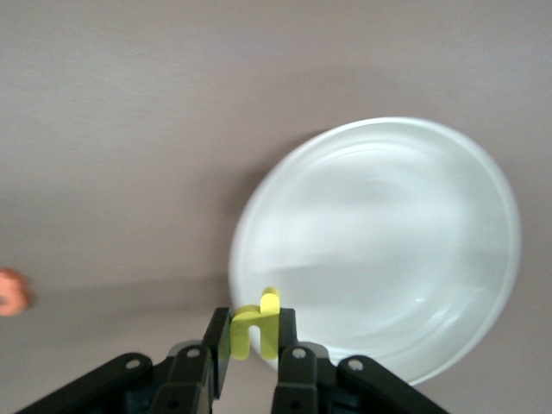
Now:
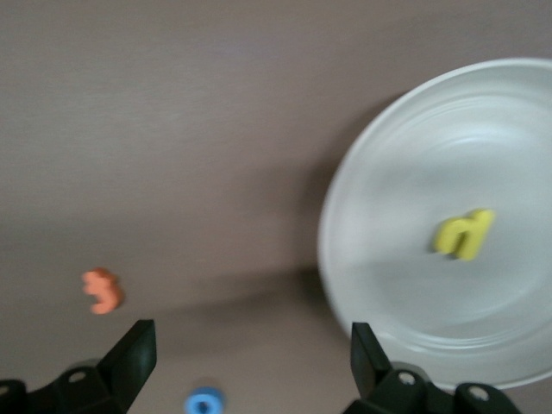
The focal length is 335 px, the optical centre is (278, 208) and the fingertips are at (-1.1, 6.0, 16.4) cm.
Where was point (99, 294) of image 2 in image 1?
[6, 296]
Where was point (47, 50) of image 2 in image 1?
out of view
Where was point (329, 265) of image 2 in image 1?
[241, 265]
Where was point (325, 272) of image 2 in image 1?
[236, 272]
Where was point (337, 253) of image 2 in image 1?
[253, 254]
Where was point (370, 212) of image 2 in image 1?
[290, 222]
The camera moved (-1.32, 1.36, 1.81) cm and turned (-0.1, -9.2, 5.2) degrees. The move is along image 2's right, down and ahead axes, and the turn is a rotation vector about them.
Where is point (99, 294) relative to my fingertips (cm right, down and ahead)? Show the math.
In image 1: (6, 296)
Lens distortion: small
Corrected for the turn = (6, 296) rotated by (0.1, 9.2, -5.2) degrees = (93, 306)
Parallax in y = 306 - 294 = 12 px
Pixels from centre = 306 - 208 = 98 px
Depth = (focal length * move down - pixels from centre * move ahead) / parallax = (335 * 1.36 - 98 * 1.81) / 12 = (455.6 - 177.38) / 12 = 278.22 / 12 = 23.2 cm
Right of the camera: about -12.5 cm
Down from the camera: about 6.1 cm
From the fingertips = (right, down, depth) - fingertips = (-12.5, 6.1, 23.2) - (-1.1, 6.0, 16.4) = (-11.4, 0.1, 6.8) cm
Would closing now pinch that exact spot? no
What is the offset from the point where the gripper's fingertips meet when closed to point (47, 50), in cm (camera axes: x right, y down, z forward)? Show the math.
In image 1: out of view, so can't triangulate
Estimated depth: about 20.1 cm
Right of the camera: about -14.1 cm
Down from the camera: about -9.6 cm
From the fingertips = (right, down, depth) - fingertips = (-14.1, -9.6, 20.1) - (-1.1, 6.0, 16.4) = (-13.0, -15.6, 3.7) cm
Would closing now pinch that exact spot? no
